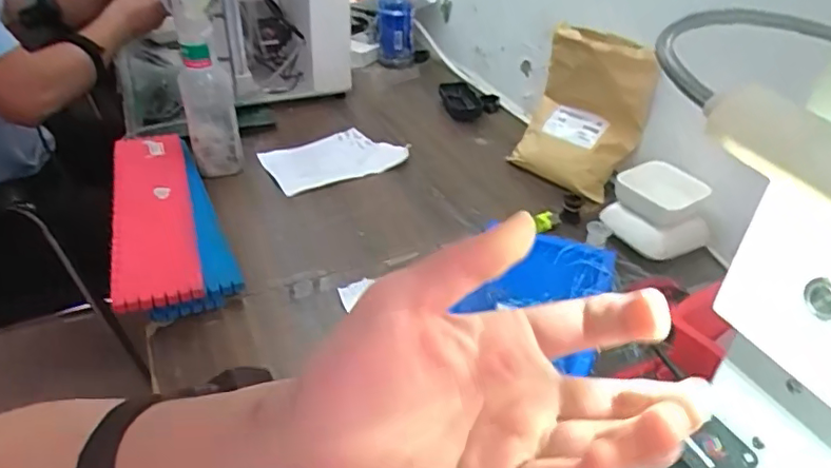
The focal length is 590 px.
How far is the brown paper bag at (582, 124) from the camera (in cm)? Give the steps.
Edge pixels: (616, 35), (559, 186)
Real size ≈ 21.5 cm
Size in pixels = sqrt((616 - 559)^2 + (186 - 35)^2) = 161 px
Distance = focal length * real size / size in pixels = 590 * 21.5 / 161 = 78.8 cm
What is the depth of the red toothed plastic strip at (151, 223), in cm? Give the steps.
Edge pixels: (140, 137), (159, 307)
Real size ≈ 19.1 cm
Size in pixels = sqrt((159 - 140)^2 + (307 - 137)^2) = 171 px
Distance = focal length * real size / size in pixels = 590 * 19.1 / 171 = 65.9 cm
